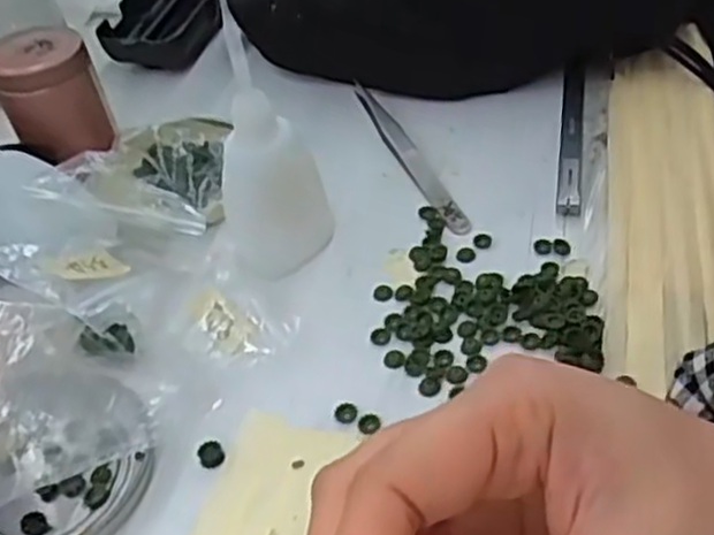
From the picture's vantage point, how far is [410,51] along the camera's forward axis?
0.434m

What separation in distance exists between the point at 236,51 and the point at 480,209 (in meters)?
0.200

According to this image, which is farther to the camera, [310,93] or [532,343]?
[310,93]

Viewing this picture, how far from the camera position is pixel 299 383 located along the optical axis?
0.331 m

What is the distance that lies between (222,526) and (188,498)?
0.058 ft

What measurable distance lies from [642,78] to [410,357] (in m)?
0.218

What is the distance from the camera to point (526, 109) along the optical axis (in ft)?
1.415

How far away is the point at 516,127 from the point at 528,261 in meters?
0.094

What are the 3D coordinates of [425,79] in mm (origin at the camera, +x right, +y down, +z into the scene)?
(37, -100, 447)

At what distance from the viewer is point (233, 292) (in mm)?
370

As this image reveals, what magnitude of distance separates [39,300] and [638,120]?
28.6 centimetres

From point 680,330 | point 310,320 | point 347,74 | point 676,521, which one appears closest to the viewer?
point 676,521

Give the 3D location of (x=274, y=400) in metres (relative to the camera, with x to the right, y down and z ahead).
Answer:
(-0.030, 0.050, 0.328)

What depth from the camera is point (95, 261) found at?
1.177 feet

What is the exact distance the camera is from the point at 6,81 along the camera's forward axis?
0.410 metres

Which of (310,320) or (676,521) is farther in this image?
(310,320)

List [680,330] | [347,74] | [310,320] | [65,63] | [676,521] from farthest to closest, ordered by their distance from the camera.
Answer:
[347,74]
[65,63]
[310,320]
[680,330]
[676,521]

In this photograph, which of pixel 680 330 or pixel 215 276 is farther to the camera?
pixel 215 276

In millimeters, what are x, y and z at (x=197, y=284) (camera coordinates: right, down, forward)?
(-67, 7, 379)

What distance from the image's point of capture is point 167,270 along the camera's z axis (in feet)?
1.264

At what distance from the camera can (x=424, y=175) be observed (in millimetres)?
411

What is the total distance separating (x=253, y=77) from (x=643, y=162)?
23.0 centimetres

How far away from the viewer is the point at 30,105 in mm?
421
